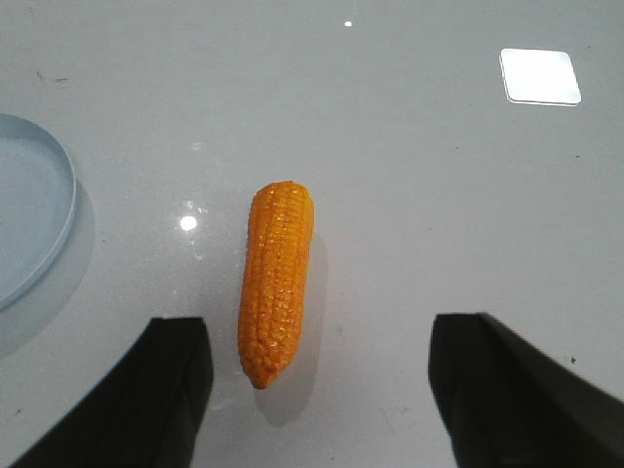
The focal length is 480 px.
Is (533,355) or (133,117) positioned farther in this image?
(133,117)

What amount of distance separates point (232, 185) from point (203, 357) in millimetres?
281

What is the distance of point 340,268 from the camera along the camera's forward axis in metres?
0.34

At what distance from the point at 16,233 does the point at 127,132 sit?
11.5 centimetres

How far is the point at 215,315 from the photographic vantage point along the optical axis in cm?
32.4

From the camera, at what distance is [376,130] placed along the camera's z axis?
409 mm

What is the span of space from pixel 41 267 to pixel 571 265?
0.37 meters

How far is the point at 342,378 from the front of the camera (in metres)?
0.30

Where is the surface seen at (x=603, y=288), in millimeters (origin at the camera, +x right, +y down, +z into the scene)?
(206, 46, 339)

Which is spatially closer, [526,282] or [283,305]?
[283,305]

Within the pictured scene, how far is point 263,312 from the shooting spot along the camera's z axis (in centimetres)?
28.6

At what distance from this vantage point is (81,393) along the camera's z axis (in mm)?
298

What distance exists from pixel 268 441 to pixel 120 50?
0.37 m

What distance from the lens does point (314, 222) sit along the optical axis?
0.33 meters

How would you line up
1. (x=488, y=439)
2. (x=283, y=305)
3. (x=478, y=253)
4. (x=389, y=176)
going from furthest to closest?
1. (x=389, y=176)
2. (x=478, y=253)
3. (x=283, y=305)
4. (x=488, y=439)

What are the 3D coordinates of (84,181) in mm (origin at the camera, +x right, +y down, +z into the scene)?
(-175, -32, 377)

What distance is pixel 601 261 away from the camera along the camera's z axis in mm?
350

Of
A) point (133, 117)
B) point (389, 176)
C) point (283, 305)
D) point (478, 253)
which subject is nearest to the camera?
point (283, 305)

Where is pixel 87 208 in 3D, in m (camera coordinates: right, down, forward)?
(-0.167, -0.011, 0.365)

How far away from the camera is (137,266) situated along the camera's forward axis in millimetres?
341

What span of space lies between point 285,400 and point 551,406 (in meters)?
0.24

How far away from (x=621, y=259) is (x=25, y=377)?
0.41 meters

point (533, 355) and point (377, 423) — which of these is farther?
point (377, 423)
